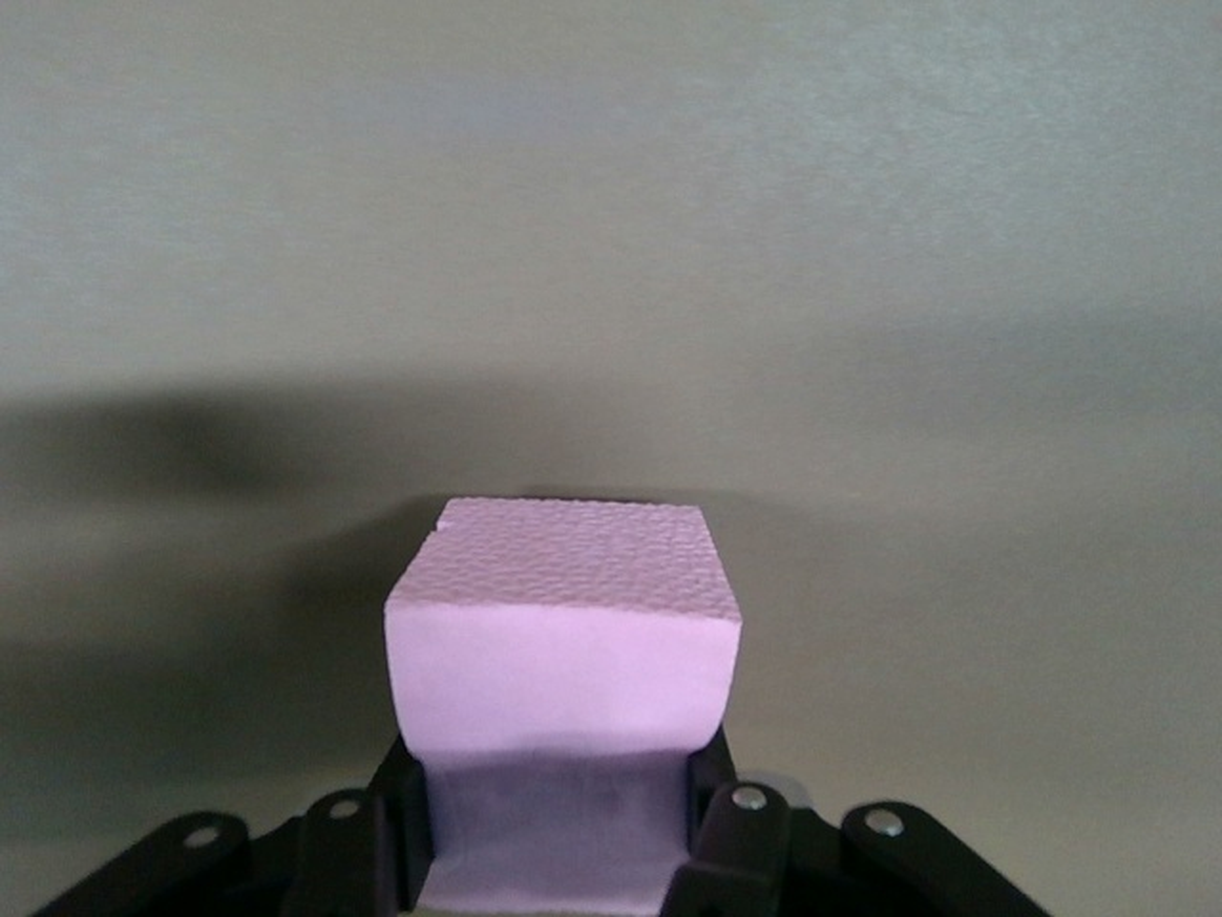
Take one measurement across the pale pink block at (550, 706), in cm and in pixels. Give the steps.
Real span ≈ 5.4 cm
Edge pixels: (396, 703), (722, 710)
Apparent span = √((722 - 396)² + (710 - 703)²) = 326 px
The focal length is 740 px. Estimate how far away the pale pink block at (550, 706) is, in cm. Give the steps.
Distance from the camera = focal length · real span / apparent span = 740 · 5.4 / 326 = 12.3 cm
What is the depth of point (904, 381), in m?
0.192
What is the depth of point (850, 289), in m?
0.187
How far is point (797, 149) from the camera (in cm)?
17.8
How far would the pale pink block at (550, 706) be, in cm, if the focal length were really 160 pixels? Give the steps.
Distance from the camera = focal length · real span / apparent span = 160 · 5.4 / 326 = 2.7 cm
